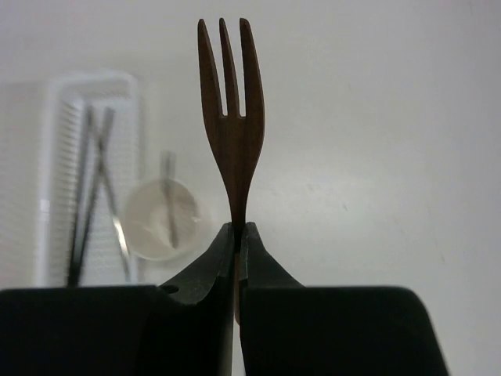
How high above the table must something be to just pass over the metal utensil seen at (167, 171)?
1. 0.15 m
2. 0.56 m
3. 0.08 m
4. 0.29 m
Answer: 3.
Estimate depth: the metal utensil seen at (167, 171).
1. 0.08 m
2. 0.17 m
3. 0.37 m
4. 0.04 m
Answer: 3.
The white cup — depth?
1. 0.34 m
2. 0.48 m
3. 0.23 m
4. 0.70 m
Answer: 1.
